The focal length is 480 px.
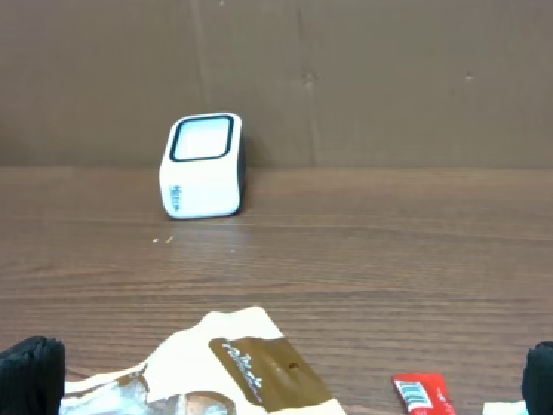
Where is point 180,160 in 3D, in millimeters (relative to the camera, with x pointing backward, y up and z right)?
(-549, 53, -108)

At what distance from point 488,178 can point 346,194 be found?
17.1 cm

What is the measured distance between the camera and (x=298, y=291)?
415mm

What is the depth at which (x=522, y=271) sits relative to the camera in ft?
1.306

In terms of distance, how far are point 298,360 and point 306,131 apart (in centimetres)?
35.7

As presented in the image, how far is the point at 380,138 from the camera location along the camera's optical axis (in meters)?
0.605

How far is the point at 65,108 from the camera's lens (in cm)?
73.6

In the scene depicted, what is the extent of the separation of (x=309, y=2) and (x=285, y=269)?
12.44 inches

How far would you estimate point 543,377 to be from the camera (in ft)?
0.287

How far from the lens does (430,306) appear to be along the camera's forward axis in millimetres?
378

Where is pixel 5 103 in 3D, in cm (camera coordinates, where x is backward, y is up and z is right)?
(-76.8, 16.6, -42.8)

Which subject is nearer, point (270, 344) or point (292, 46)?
point (270, 344)

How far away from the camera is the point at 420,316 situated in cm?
36.9

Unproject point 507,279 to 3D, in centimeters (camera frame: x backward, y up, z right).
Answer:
(-39.3, -6.0, 19.3)

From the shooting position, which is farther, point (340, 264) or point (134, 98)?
point (134, 98)

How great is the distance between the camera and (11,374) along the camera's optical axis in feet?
0.269

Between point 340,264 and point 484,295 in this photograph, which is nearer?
point 484,295

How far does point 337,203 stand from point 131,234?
0.234m

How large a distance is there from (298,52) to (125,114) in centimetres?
28.3

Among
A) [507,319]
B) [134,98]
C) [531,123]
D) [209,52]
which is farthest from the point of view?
[134,98]

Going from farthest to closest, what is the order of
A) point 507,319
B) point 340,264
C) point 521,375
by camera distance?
point 340,264
point 507,319
point 521,375

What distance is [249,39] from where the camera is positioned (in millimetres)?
595

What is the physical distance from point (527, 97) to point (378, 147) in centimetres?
18.1
